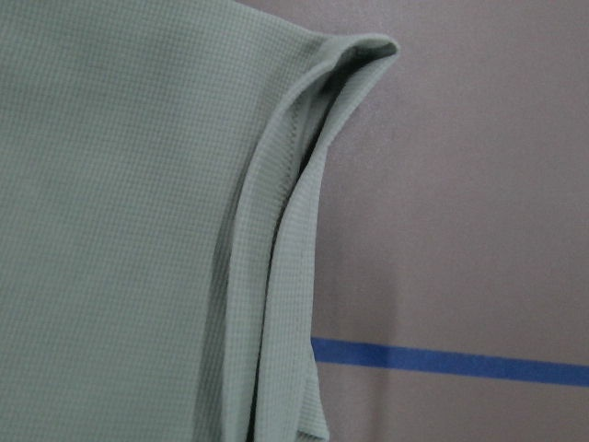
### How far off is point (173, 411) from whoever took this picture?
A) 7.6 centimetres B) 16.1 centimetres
B

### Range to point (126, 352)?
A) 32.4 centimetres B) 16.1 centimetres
B

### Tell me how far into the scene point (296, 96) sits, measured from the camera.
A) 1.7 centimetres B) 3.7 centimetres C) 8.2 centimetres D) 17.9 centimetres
D

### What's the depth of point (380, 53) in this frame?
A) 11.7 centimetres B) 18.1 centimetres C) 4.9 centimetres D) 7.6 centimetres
B

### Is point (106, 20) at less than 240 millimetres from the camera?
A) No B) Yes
B

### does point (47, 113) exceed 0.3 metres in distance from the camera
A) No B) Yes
A

